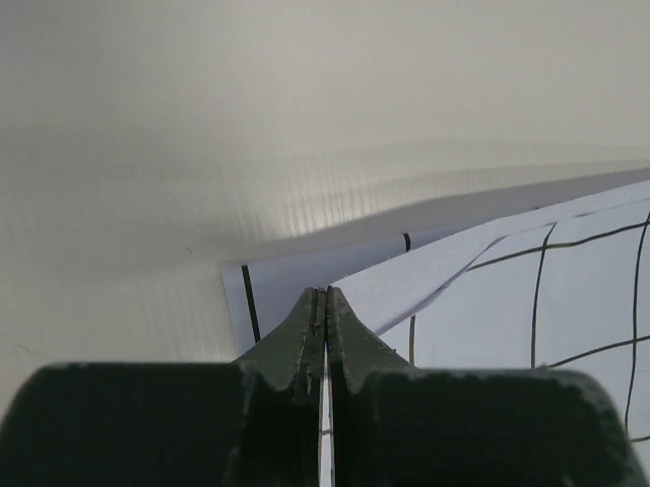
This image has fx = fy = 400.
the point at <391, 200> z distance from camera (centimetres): 20
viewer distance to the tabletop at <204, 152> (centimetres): 17
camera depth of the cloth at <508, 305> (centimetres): 23
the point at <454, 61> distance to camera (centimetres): 20
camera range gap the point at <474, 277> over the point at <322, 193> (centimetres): 3
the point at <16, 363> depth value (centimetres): 17
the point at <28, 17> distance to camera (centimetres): 15
